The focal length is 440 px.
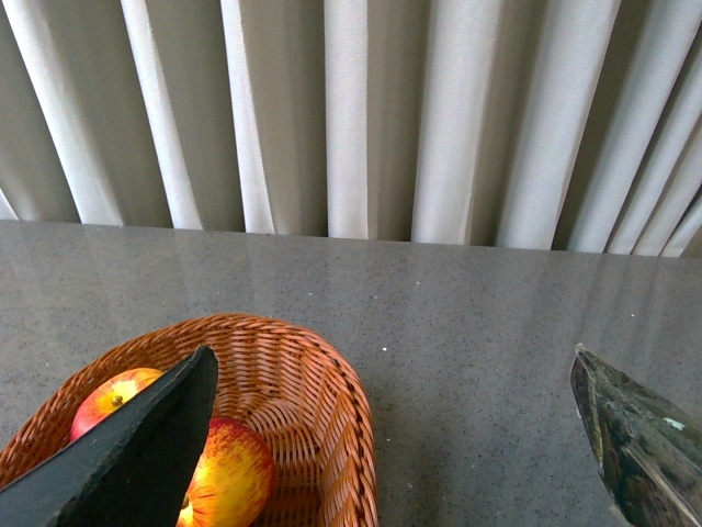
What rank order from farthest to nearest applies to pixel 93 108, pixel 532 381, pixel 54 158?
1. pixel 54 158
2. pixel 93 108
3. pixel 532 381

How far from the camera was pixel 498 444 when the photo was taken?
0.371 metres

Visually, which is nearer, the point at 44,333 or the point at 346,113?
the point at 44,333

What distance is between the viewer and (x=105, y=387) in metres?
0.320

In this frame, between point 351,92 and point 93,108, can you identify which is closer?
point 351,92

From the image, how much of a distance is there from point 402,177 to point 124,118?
16.86 inches

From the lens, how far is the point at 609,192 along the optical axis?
0.605 metres

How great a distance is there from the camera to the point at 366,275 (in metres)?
0.595

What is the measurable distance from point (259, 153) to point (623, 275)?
53.1cm

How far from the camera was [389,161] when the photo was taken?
634 mm

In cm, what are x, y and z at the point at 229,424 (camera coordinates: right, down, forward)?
(-8.2, 10.5, 29.6)

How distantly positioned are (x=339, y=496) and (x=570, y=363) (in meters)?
0.299

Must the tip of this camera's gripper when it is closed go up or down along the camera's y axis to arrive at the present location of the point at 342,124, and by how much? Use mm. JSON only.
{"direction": "up", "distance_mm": 217}

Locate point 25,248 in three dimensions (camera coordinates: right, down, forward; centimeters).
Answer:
(-49.4, -3.2, 65.9)

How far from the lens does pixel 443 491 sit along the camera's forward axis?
1.096 feet

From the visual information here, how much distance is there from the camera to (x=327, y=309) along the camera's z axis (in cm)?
53.1

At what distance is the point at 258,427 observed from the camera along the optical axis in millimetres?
365

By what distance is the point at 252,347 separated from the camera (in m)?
0.395

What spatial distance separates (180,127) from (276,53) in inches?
6.78

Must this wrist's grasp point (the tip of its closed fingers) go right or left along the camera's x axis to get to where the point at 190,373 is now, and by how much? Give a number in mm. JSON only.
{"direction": "left", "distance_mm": 40}

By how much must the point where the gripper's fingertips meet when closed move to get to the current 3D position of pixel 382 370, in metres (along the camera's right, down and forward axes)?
(0.023, 0.081, 0.342)

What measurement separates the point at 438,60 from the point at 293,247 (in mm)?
321

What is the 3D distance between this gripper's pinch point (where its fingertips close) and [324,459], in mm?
256

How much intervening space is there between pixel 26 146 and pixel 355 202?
0.516 m

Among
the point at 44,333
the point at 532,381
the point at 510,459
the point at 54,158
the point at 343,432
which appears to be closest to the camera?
the point at 343,432

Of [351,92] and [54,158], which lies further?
[54,158]

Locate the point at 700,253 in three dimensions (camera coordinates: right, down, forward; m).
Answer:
(0.519, -0.025, 0.643)
